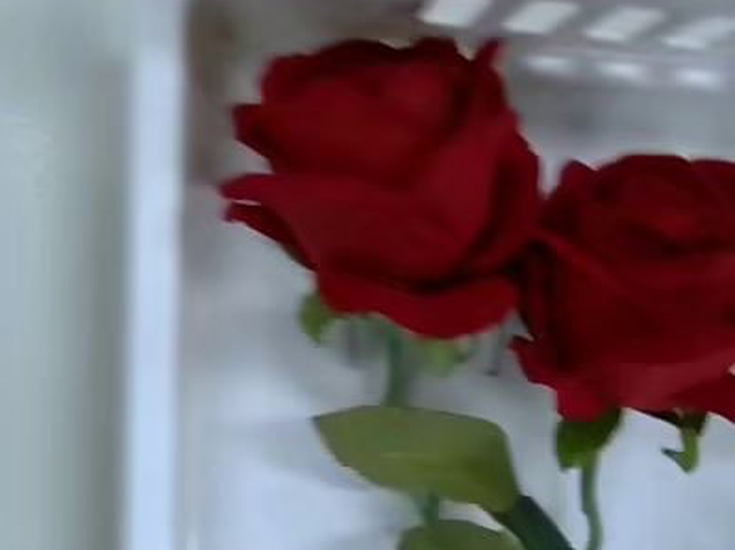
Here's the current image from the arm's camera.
> Would the rose at pixel [424, 187] go between two walls 3.7 centimeters apart?
a) No
b) Yes
a
> How far is the rose at pixel [424, 187] from where the picture was taken?
a) 11.5 centimeters
b) 36.9 centimeters
c) 16.9 centimeters
d) 25.0 centimeters
c
